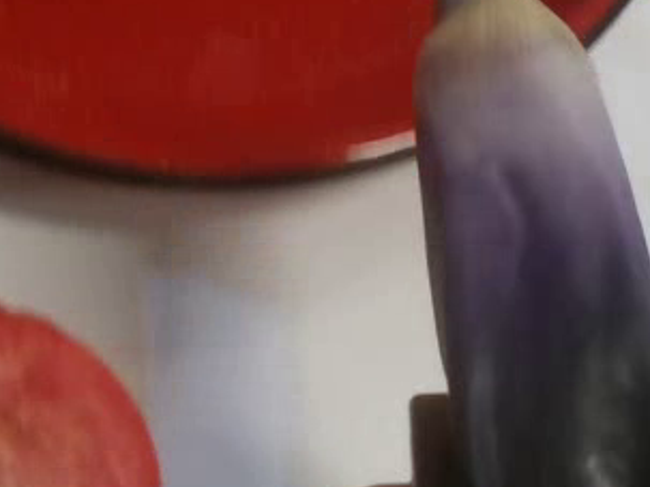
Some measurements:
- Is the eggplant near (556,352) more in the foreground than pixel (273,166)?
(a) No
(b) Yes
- b
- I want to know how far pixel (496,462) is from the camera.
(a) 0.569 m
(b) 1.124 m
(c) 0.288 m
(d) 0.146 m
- d
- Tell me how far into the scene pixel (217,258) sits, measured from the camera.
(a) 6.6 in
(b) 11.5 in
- b
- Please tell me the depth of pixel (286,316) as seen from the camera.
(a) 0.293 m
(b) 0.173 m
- a
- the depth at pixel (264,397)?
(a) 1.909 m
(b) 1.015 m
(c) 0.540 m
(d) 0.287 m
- d
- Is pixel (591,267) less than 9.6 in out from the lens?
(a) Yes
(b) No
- a
